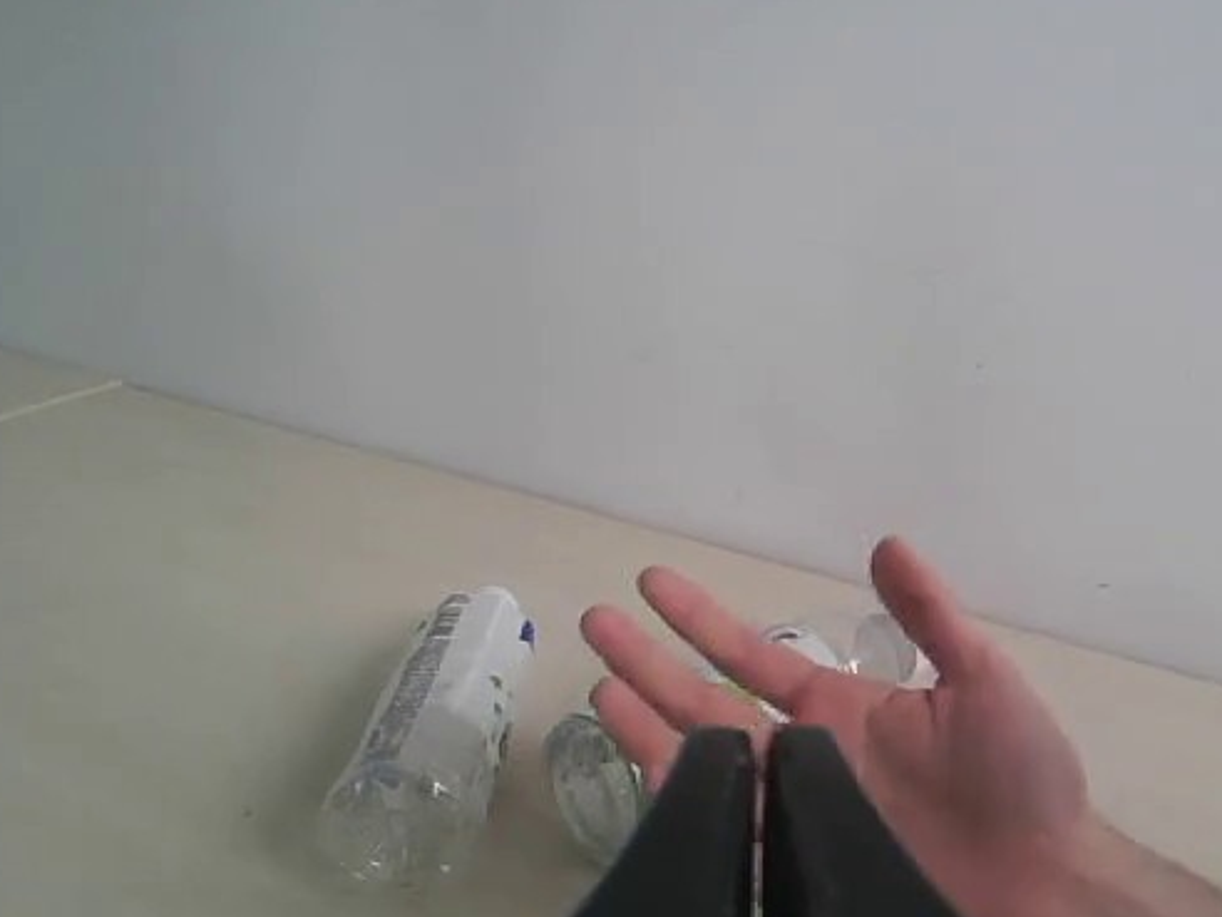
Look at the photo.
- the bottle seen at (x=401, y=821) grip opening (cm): 6.1
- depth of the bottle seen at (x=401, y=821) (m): 0.509
